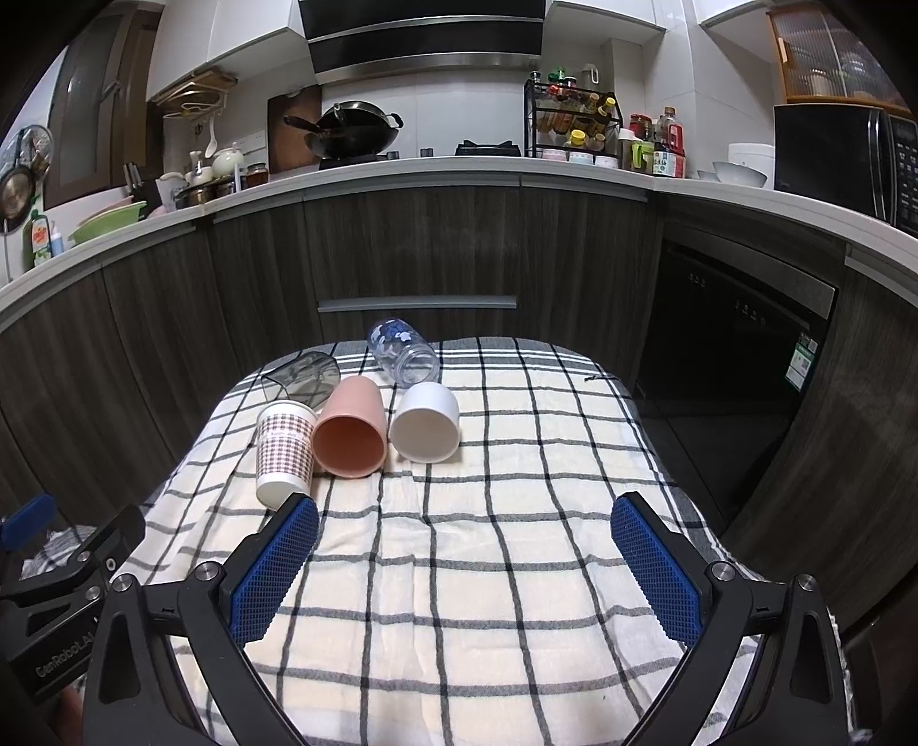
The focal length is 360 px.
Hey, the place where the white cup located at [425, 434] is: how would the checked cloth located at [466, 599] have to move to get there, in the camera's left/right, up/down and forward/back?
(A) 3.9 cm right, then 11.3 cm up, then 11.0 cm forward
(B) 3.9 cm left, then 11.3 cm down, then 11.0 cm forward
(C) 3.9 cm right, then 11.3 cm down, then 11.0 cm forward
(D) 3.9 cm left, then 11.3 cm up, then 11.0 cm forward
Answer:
D
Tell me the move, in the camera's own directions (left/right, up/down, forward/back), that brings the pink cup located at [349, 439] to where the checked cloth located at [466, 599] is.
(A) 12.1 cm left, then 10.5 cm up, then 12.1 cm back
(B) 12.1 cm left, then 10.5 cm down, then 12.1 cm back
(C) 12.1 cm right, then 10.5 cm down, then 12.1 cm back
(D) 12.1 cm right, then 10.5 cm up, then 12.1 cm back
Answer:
C
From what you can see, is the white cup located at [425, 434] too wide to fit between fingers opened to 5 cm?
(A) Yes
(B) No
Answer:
A
